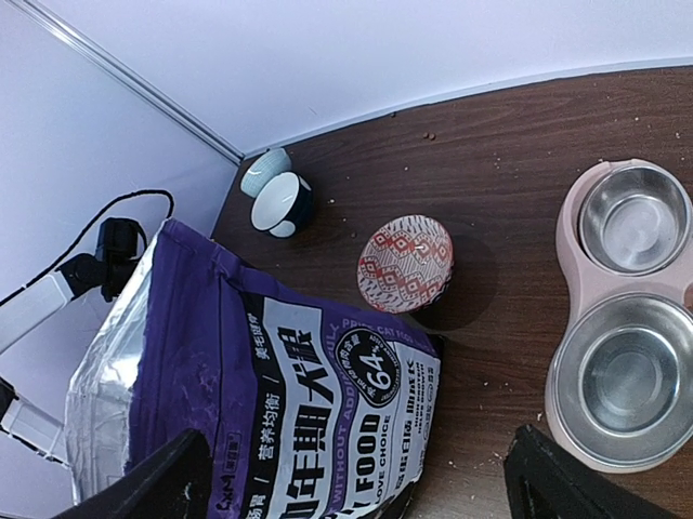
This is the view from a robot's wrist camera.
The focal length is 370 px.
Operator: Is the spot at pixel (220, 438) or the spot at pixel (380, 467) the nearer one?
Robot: spot at pixel (220, 438)
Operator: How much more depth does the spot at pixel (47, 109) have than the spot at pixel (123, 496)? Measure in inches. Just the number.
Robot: 18.7
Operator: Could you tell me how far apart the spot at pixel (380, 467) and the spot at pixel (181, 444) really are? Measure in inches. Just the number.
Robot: 7.4
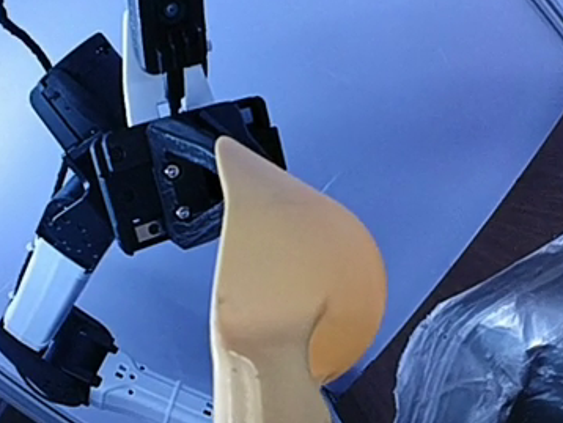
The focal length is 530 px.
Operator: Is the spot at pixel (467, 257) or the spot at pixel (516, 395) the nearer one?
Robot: spot at pixel (516, 395)
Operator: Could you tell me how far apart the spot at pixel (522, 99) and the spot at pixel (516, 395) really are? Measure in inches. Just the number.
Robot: 27.7
